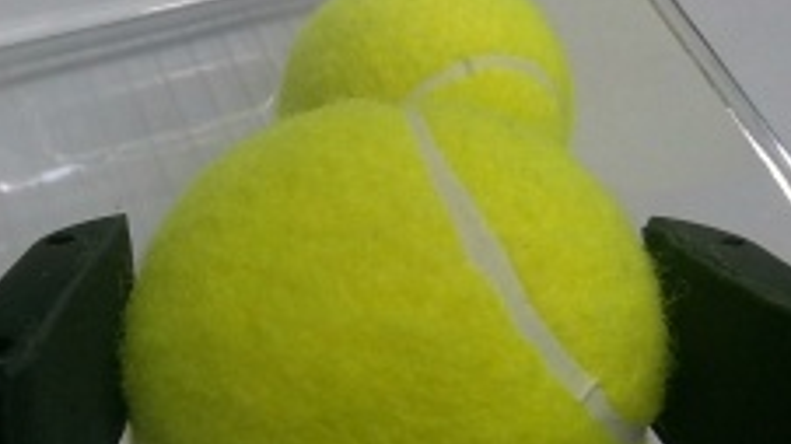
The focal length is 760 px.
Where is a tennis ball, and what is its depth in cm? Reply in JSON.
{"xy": [393, 330], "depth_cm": 7.8}
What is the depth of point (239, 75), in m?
0.222
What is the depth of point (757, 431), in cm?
8.5
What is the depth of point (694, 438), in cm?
9.6
